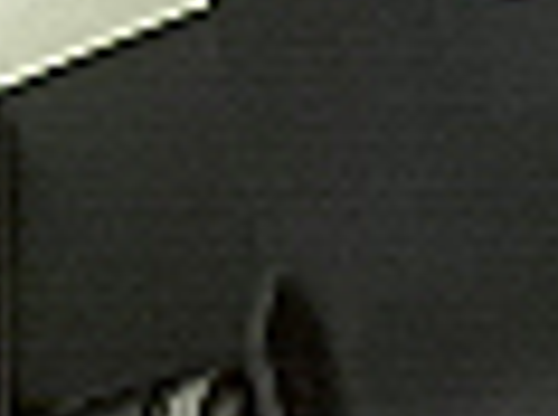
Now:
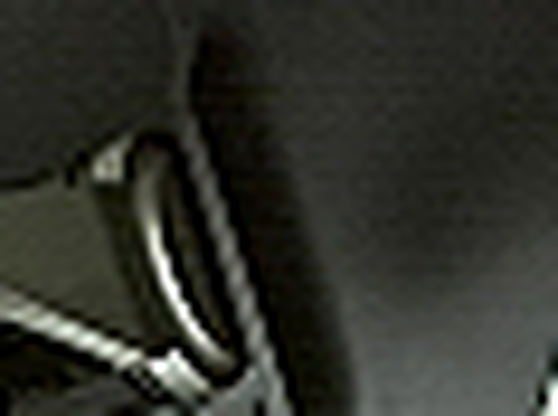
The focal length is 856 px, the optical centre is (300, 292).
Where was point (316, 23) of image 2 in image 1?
[394, 282]
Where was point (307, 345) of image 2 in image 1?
out of view
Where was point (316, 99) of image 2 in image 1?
[389, 357]
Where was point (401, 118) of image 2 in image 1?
[474, 386]
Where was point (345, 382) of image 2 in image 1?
out of view
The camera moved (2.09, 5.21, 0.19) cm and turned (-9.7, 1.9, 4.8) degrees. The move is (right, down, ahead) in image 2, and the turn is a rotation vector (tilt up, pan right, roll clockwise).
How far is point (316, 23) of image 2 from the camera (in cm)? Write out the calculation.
Match in image 1: (394, 282)
Lens distortion: small
With the camera's turn undone = (394, 282) rotated by (9.7, -1.9, -4.8) degrees = (359, 129)
Shift in y = 129 − 23 = 106 px
Pixels from centre = 129 − 292 = -163 px
Depth = (focal length × move down − pixels from centre × move ahead) / shift = (856 × 5.21 − (-163) × 0.19) / 106 = (4459.76 − (-30.97)) / 106 = 4490.73 / 106 = 42.4 cm
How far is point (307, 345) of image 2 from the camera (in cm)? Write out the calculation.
Match in image 1: out of view, so can't triangulate
Depth by eye ≈ 41.5 cm
